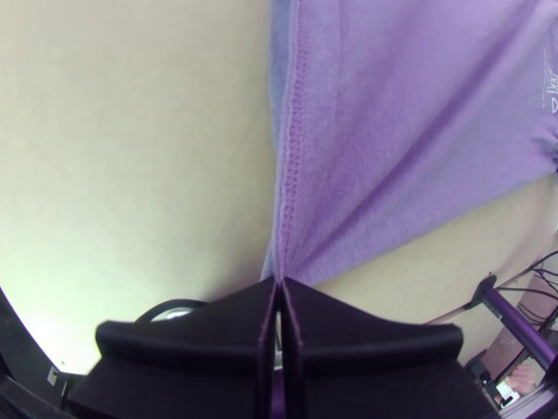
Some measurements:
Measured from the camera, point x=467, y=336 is 36 cm away.
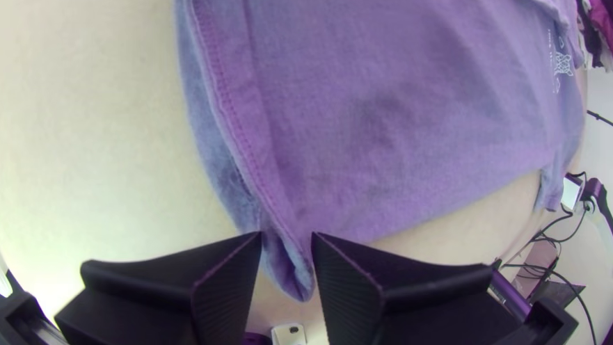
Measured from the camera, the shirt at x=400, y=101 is 12 cm away.
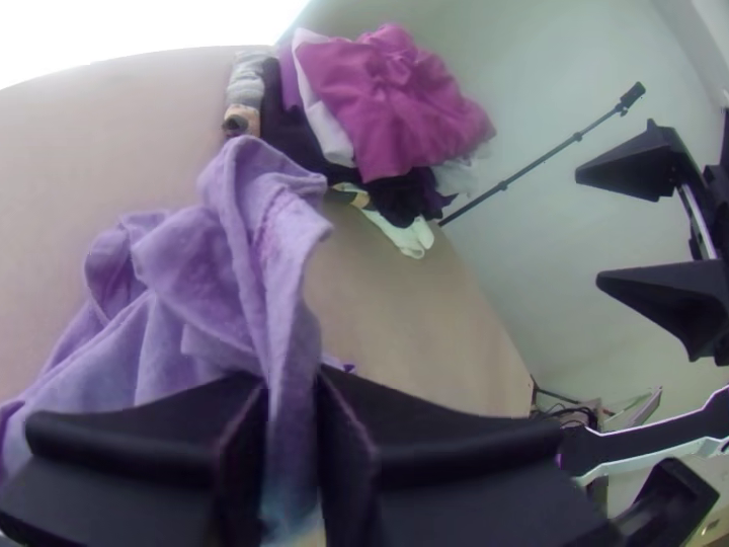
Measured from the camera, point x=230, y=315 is 10 cm away.
